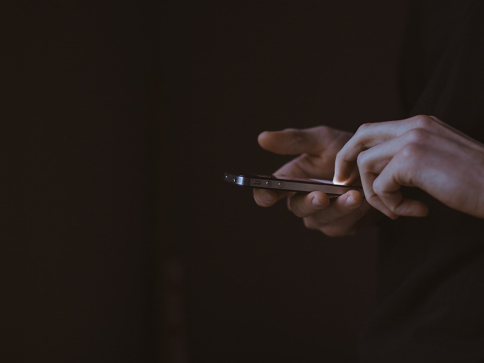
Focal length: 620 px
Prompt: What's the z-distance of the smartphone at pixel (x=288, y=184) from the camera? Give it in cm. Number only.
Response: 51.8

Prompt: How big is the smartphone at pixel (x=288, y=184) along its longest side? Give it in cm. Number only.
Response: 11.6

